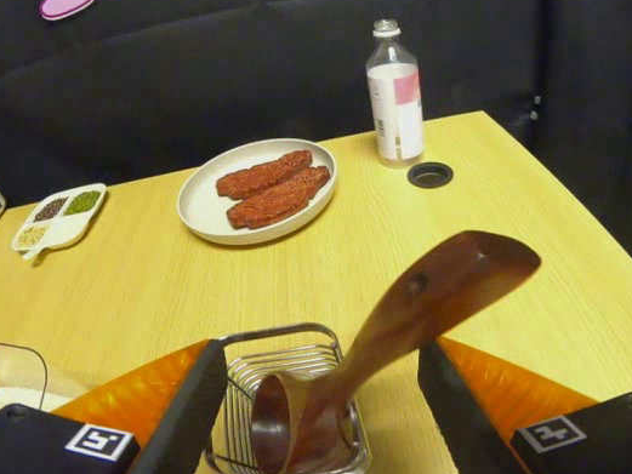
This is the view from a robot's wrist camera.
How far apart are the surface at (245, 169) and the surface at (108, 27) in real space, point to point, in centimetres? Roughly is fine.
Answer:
About 36 centimetres apart.
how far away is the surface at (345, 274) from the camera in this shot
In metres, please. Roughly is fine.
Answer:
Depth: 0.35 metres.
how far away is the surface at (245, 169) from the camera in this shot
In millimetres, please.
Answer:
About 514 millimetres.
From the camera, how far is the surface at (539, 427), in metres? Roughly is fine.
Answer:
Its depth is about 0.07 metres.
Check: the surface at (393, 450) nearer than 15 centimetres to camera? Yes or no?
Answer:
no
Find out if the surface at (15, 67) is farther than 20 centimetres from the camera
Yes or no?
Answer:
yes
